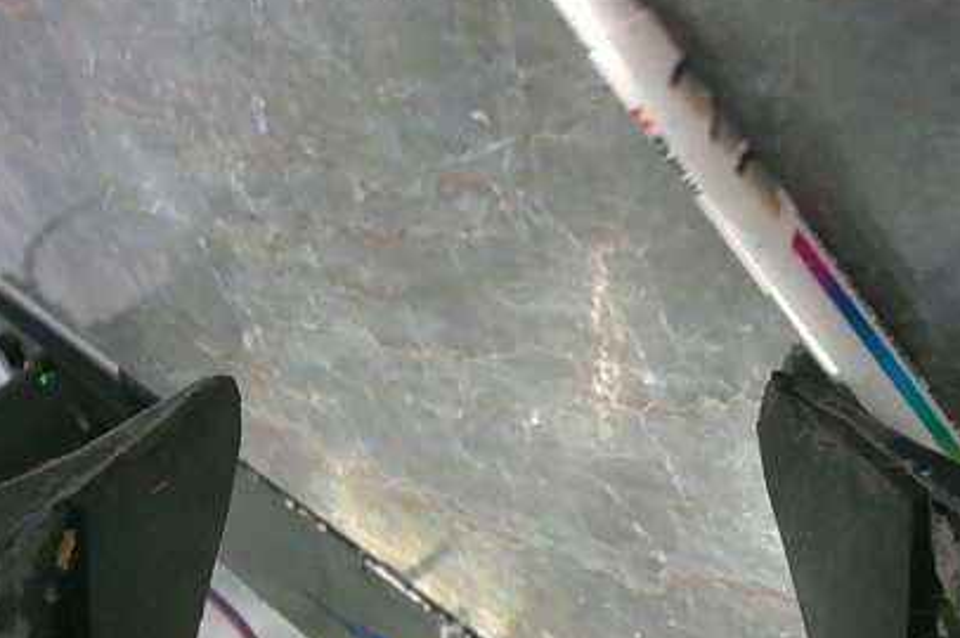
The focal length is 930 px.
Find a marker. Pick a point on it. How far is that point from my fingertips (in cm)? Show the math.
Where the fingertips would meet: at (497, 401), depth ≈ 14.9 cm
Marker: at (623, 36), depth ≈ 12.5 cm
Forward = object depth - fingertip depth = 12.5 - 14.9 = -2.4 cm
Right of the fingertips ≈ 1.7 cm
Down from the fingertips ≈ -5.2 cm
Total distance = √(forward² + right² + down²) = √((-2.4)² + 1.7² + (-5.2)²) = 6.0 cm
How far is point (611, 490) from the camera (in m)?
0.201
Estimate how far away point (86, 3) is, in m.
0.242
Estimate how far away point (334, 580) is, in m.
0.367
